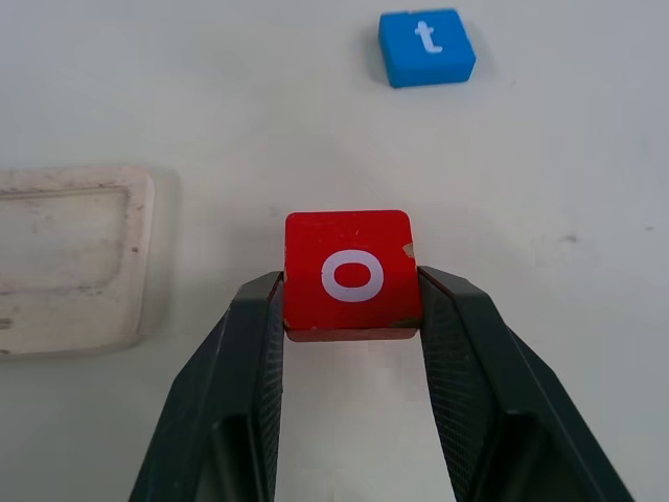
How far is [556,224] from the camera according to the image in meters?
0.139

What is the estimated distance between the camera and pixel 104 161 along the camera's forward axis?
5.72 inches

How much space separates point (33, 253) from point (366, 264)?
105 mm

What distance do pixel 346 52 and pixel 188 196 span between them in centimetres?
9.1

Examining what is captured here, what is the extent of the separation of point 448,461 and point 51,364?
11.0 cm

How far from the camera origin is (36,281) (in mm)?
123

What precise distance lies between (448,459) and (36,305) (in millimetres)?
119

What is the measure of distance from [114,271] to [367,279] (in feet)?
0.261

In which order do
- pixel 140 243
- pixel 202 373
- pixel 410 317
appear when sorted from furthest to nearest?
1. pixel 140 243
2. pixel 410 317
3. pixel 202 373

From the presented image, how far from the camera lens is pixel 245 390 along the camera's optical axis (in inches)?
2.36

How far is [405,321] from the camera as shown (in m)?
0.093

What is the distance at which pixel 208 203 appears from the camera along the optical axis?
0.465 ft

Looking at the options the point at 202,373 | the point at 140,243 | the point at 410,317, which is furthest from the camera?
the point at 140,243

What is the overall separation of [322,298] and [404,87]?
108 millimetres

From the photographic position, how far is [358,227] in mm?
105

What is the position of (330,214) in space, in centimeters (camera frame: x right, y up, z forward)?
(0.1, 0.9, 10.7)

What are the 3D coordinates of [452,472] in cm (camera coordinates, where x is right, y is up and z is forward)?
(2.2, -4.0, 7.4)

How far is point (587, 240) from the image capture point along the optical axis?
137mm

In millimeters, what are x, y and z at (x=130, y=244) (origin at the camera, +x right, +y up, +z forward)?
(-62, 2, 129)

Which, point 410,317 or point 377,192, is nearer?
point 410,317

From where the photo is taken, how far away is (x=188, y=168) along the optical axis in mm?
147

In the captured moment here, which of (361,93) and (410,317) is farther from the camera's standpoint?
(361,93)

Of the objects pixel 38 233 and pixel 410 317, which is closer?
pixel 410 317
